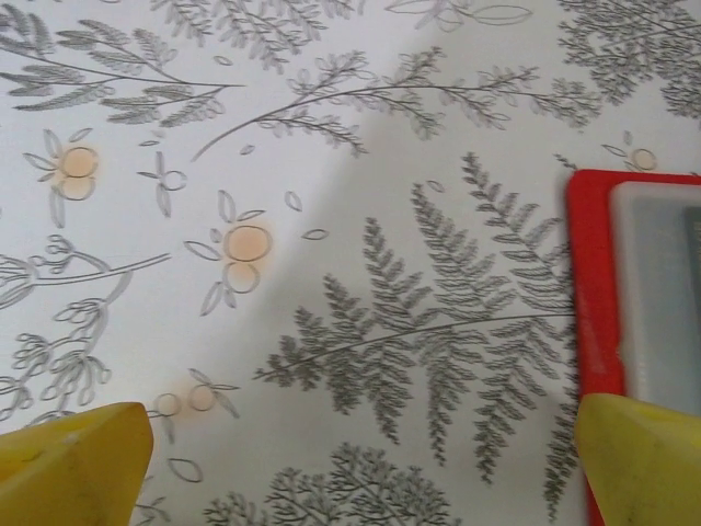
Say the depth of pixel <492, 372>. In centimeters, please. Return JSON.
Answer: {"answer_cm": 12}
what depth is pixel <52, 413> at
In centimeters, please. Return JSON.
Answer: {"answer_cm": 11}
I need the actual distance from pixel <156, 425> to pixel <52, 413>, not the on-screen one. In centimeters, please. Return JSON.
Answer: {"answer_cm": 3}
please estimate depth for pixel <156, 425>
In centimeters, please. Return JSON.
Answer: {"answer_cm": 11}
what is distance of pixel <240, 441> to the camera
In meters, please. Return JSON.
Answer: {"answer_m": 0.11}
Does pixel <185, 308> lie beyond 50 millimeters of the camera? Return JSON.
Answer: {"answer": true}
